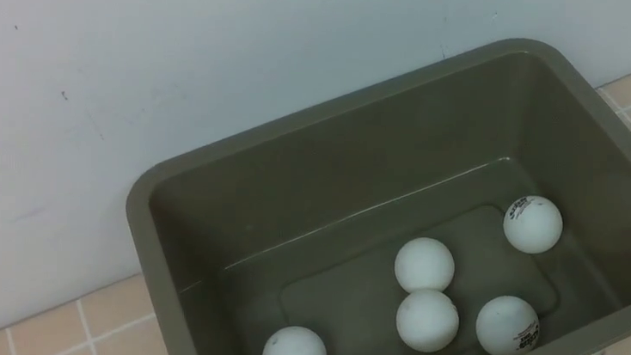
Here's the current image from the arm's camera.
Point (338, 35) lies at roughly 48.2 cm from the camera.
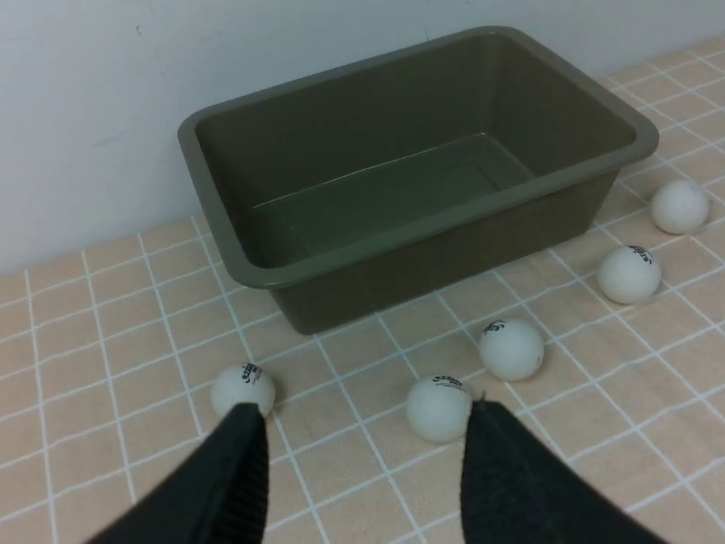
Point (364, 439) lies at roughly 43.0 cm from the camera.
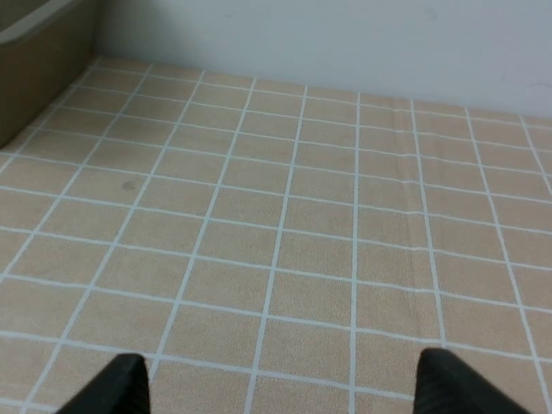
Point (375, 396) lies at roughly 28.9 cm from the camera.
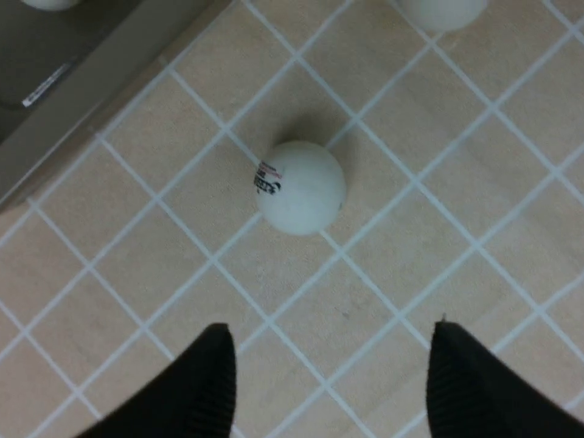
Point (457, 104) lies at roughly 24.8 cm from the camera.
